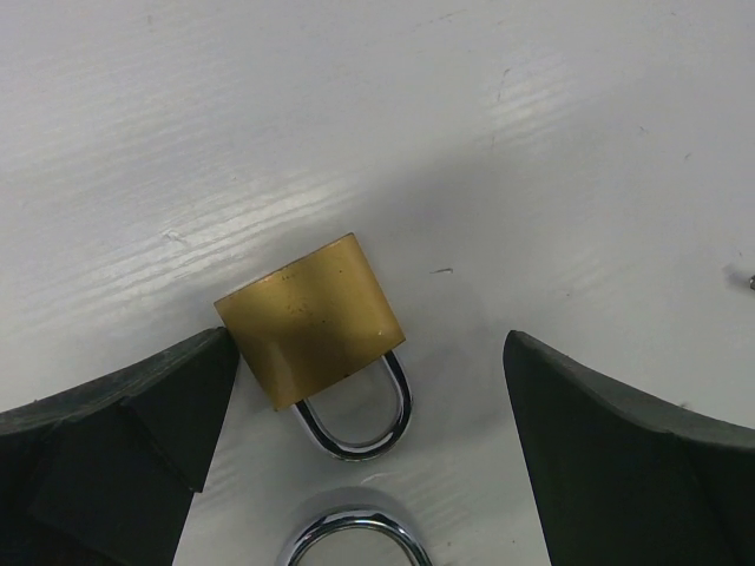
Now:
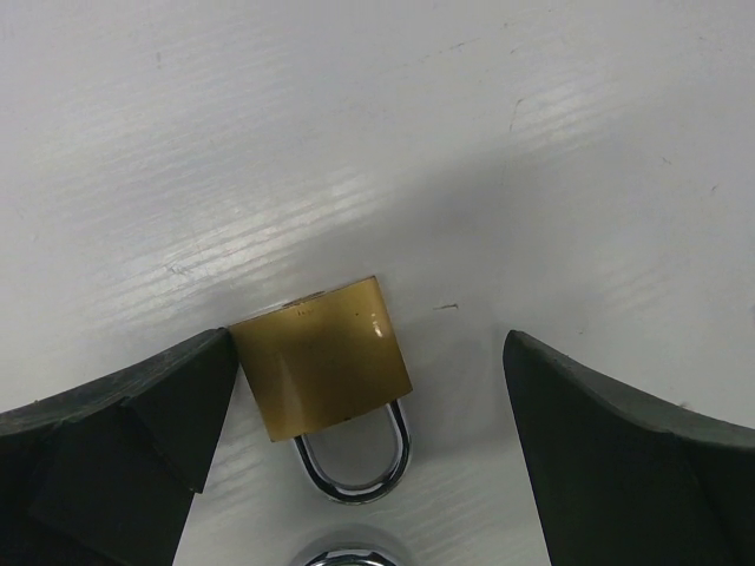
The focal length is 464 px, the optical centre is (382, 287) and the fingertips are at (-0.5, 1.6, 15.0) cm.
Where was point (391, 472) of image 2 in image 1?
[393, 426]
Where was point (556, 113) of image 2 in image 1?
[541, 84]
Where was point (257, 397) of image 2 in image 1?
[257, 373]
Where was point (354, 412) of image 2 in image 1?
[351, 367]
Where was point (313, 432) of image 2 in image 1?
[313, 394]
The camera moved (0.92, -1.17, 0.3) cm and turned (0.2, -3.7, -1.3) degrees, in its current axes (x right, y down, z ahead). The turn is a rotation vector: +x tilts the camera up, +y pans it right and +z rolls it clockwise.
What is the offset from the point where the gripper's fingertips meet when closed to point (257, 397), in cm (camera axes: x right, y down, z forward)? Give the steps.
Same point in image 1: (257, 373)
Lens distortion: small
With the camera's turn undone = (257, 373) rotated by (-0.2, 3.7, 1.3) degrees = (287, 371)
Shift in x = 287 - 257 = 30 px
Pixels from centre = 287 - 382 = -95 px
Depth = (focal length × move right - pixels from centre × move ahead) / shift = (464 × 0.92 - (-95) × 0.3) / 30 = (426.88 - (-28.5)) / 30 = 455.38 / 30 = 15.2 cm
Right of the camera = (x - centre x) × depth / focal length = (257 - 382) × 15.2 / 464 = -4.1 cm
Down from the camera = (y - centre y) × depth / focal length = (397 - 287) × 15.2 / 464 = 3.6 cm
Offset = (right, down, depth) - fingertips = (-4.1, 3.6, 15.2) - (-0.5, 1.6, 15.0) = (-3.6, 2.0, 0.2) cm
Would closing now pinch that exact spot? maybe
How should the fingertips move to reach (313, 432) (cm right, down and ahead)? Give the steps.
Same point in image 1: (313, 394)
Lens distortion: small
With the camera's turn undone = (313, 394) rotated by (-0.2, 3.7, 1.3) degrees = (341, 394)
Shift in y = 394 - 432 = -38 px
Pixels from centre = 394 - 287 = 107 px
Depth = (focal length × move down - pixels from centre × move ahead) / shift = (464 × (-1.17) - 107 × 0.3) / (-38) = (-542.88 - 32.1) / (-38) = -574.98 / (-38) = 15.1 cm
Right of the camera = (x - centre x) × depth / focal length = (313 - 382) × 15.1 / 464 = -2.2 cm
Down from the camera = (y - centre y) × depth / focal length = (432 - 287) × 15.1 / 464 = 4.7 cm
Offset = (right, down, depth) - fingertips = (-2.2, 4.7, 15.1) - (-0.5, 1.6, 15.0) = (-1.7, 3.1, 0.1) cm
Would closing now pinch that exact spot? no
